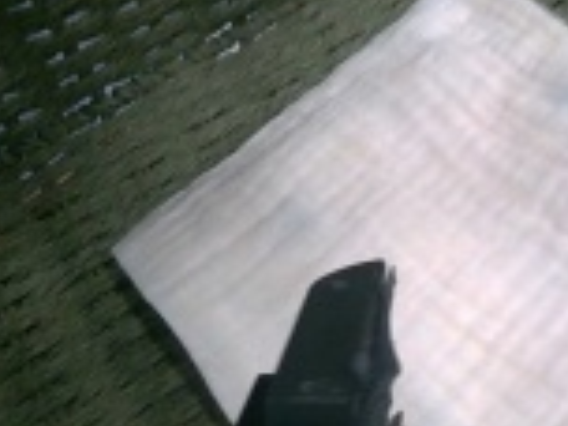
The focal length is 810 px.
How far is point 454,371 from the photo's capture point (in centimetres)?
19.0

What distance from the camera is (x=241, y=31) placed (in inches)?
11.08

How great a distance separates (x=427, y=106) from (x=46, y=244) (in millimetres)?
121

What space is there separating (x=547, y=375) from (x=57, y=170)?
166mm

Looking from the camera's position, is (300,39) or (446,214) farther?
(300,39)

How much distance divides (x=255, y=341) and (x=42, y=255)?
0.09 m

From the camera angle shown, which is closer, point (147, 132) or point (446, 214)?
point (446, 214)

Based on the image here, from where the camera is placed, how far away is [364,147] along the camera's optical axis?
220 mm

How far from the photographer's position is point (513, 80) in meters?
0.22

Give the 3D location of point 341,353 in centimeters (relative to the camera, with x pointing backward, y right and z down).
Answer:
(-8.2, 0.6, 1.4)

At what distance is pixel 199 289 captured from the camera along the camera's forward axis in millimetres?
202

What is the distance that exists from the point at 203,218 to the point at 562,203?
0.300 ft

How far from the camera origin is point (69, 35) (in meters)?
0.25

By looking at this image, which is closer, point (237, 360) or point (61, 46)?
point (237, 360)

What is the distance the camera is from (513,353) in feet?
0.62

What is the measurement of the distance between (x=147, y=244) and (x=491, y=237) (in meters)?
0.09

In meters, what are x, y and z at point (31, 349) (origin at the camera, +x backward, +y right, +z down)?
(-0.242, -0.069, 0.039)

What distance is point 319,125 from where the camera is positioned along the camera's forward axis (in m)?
0.23

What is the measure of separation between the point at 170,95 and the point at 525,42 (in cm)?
11.6

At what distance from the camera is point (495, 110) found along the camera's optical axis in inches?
8.52

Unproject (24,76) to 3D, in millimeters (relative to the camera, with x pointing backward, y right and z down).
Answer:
(-259, -74, -39)
